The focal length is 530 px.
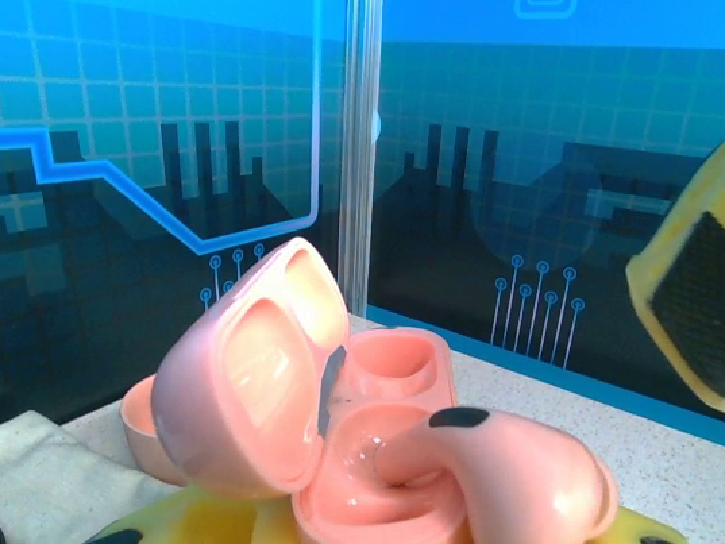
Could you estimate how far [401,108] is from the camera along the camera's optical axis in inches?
30.58

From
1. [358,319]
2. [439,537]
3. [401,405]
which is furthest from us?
[358,319]

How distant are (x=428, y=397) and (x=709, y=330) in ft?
0.139

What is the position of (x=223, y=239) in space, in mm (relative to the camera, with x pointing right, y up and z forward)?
(-177, 41, 677)

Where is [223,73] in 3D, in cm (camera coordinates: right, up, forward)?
(-16.2, 23.1, 62.2)

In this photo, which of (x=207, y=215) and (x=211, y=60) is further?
(x=207, y=215)

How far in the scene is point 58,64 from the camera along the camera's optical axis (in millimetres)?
483

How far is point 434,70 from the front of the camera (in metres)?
0.732

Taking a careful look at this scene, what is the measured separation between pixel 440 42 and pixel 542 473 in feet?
2.443

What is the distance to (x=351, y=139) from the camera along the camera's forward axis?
2.646ft

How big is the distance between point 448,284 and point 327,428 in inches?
28.94

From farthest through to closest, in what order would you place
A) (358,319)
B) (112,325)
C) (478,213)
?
(358,319) > (478,213) > (112,325)

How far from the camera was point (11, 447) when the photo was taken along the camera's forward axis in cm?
46.1

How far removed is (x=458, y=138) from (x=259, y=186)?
28.1cm

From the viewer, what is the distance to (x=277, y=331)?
77mm

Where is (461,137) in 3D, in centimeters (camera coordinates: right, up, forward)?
(13.7, 18.8, 73.2)

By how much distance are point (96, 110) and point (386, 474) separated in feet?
1.797

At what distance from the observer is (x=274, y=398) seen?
0.231ft

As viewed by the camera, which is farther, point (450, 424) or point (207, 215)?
point (207, 215)

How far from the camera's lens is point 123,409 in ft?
1.462

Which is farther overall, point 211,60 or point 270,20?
point 270,20

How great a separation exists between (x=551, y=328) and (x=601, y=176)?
0.704 ft

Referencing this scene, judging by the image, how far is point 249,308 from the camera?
7.4cm
